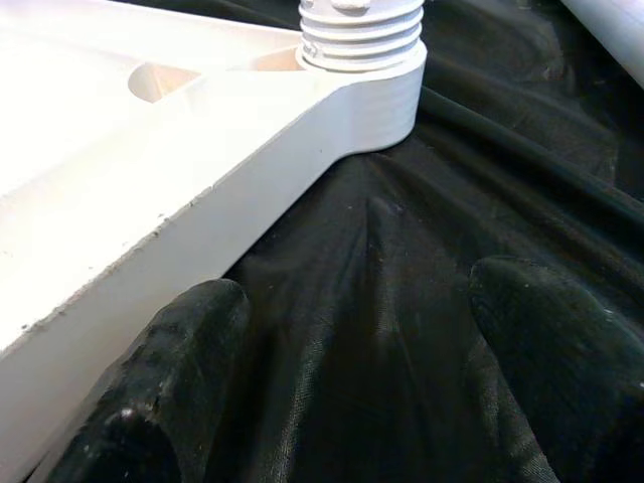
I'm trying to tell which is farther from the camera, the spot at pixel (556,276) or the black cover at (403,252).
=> The black cover at (403,252), by depth.
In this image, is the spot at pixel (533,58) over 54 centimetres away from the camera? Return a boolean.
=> false
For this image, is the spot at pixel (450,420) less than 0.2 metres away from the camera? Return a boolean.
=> true
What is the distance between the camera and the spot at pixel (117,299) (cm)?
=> 9 centimetres or so.
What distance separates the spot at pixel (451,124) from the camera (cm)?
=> Roughly 19 centimetres from the viewpoint.
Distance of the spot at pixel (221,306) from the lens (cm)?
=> Looks like 8 centimetres.
